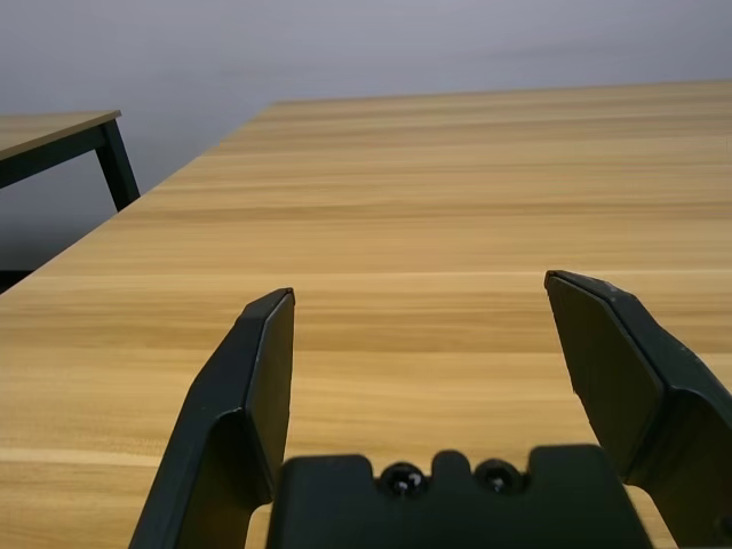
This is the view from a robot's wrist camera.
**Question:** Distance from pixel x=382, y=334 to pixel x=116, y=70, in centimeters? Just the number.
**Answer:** 99.5

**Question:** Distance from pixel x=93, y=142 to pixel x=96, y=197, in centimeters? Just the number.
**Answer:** 42.5

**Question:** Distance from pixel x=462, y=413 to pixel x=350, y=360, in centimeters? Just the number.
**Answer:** 5.9

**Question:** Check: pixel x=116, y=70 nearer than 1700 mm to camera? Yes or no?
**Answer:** Yes.

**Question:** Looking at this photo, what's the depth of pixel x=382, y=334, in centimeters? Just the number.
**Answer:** 23.4

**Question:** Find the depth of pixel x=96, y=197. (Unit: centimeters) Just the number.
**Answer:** 111.0

